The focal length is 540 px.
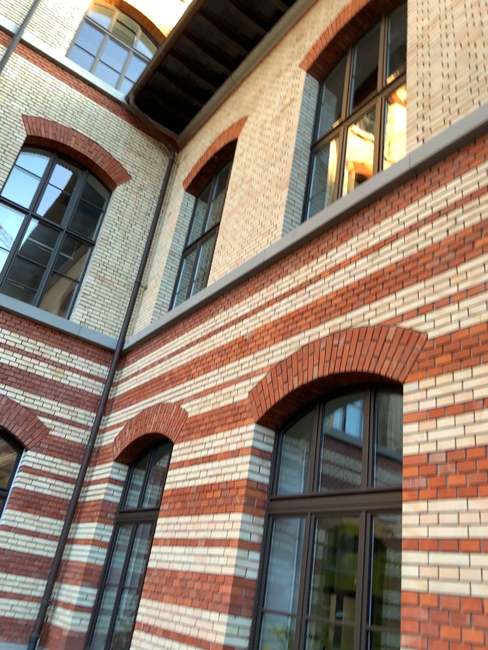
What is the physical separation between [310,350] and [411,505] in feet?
5.92

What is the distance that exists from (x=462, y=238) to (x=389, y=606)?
2.57 metres

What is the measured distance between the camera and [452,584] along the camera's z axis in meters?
2.86

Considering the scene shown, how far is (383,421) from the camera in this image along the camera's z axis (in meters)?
4.14

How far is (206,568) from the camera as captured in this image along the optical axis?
4.68 m

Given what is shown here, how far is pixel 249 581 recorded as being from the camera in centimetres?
443

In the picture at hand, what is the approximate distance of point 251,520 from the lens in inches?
182

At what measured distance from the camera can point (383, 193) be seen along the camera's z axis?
4.81 meters

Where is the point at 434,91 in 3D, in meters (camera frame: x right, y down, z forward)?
(1.62, -1.92, 4.57)

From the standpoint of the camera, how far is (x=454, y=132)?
13.8ft

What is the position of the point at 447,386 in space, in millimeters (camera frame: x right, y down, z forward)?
(1294, 429, 3420)

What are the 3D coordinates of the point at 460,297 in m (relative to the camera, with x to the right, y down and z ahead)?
(1.46, -0.14, 3.62)

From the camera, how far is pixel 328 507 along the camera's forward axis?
13.6 feet

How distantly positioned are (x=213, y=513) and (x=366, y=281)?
2.49 m

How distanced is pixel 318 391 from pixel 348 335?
56cm

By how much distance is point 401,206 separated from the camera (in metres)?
4.53
